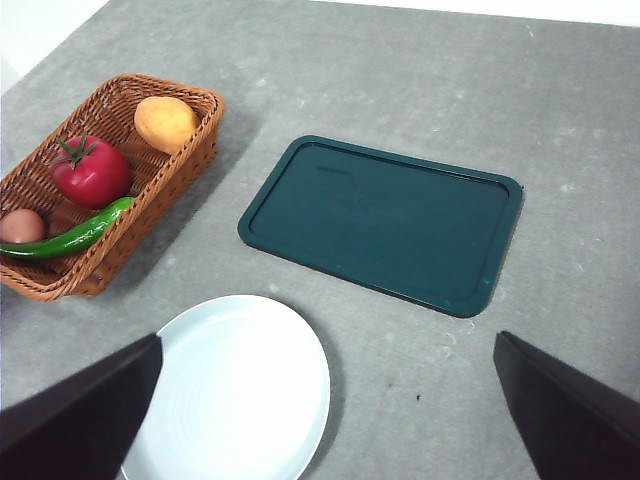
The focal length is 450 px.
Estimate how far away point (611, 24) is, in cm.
56.9
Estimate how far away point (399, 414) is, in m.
0.361
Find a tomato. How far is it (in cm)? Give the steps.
Position in the image: (92, 172)
Edges: (78, 204), (103, 140)
Apparent size = √((103 - 78)² + (204 - 140)²) = 69 px
True size ≈ 7.8 cm
Distance = focal length × true size / apparent size = 450 × 7.8 / 69 = 50.9 cm
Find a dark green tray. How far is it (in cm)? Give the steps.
Position in the image: (412, 229)
Edges: (269, 176), (504, 254)
Apparent size = √((504 - 269)² + (254 - 176)²) = 248 px
True size ≈ 26.5 cm
Distance = focal length × true size / apparent size = 450 × 26.5 / 248 = 48.1 cm
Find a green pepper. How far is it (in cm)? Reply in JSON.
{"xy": [85, 234], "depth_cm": 47.6}
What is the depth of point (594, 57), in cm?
54.2
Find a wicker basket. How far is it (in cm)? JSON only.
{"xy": [163, 175], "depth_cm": 47.2}
